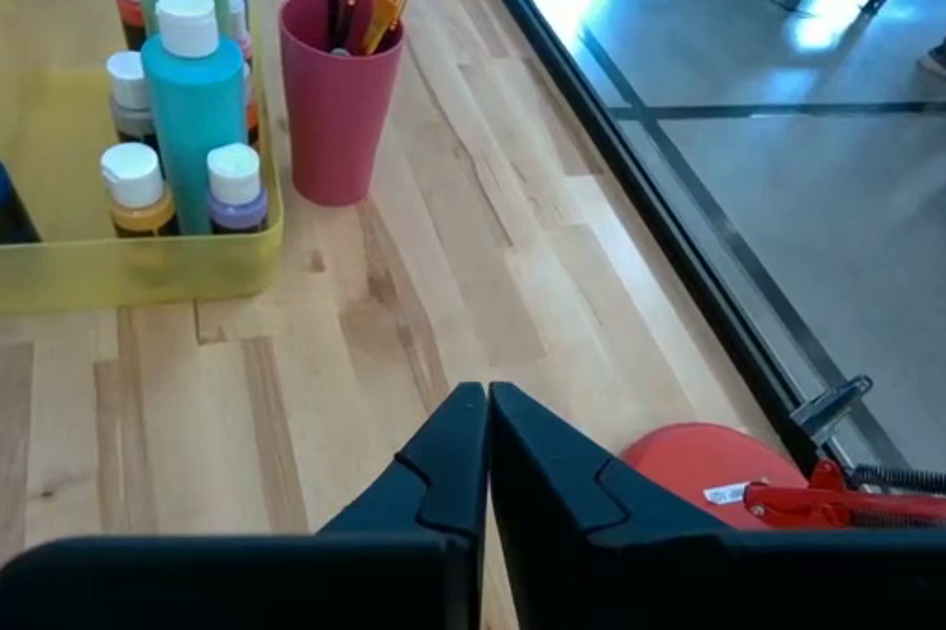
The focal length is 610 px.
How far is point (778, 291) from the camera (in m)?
1.759
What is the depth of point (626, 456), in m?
0.361
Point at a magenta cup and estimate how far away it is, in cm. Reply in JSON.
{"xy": [339, 86], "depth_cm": 36.0}
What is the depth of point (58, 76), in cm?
46.9
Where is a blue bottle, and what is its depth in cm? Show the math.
Position in the image: (191, 56)
Opposite edges: (155, 117), (242, 99)
Span in the image = sqrt((242 - 155)^2 + (117 - 99)^2) = 89 px
Physical span ≈ 4.6 cm
Distance from the camera = focal length * physical span / span in the image = 610 * 4.6 / 89 = 31.5 cm
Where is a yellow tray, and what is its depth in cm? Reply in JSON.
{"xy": [26, 91], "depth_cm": 45.1}
